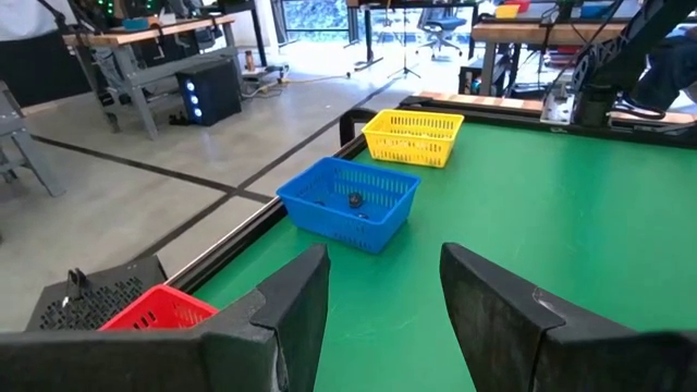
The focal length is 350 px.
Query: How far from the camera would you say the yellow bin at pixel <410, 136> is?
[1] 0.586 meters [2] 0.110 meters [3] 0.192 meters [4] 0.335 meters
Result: 1
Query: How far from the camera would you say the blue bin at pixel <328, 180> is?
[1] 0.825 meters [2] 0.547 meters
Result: 2
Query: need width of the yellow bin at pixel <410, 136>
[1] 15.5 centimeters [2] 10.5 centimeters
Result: 1
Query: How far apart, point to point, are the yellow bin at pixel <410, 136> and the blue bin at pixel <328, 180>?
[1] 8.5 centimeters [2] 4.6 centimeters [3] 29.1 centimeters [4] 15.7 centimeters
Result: 4
